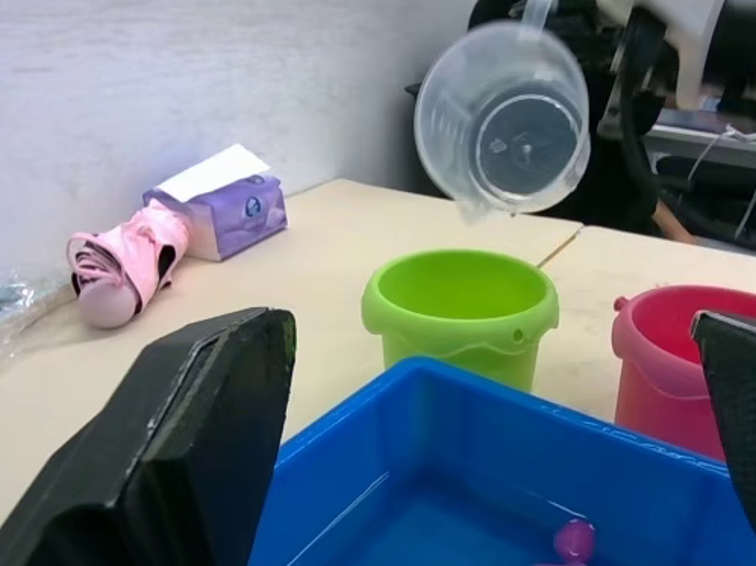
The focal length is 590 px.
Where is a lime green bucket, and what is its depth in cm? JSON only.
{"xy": [471, 330], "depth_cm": 32.4}
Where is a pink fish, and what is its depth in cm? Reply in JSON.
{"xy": [574, 539], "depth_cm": 27.0}
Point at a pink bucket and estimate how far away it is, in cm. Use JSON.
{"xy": [662, 392], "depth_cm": 27.0}
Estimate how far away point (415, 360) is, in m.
0.309
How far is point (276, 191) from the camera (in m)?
0.705
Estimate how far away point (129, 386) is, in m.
0.066
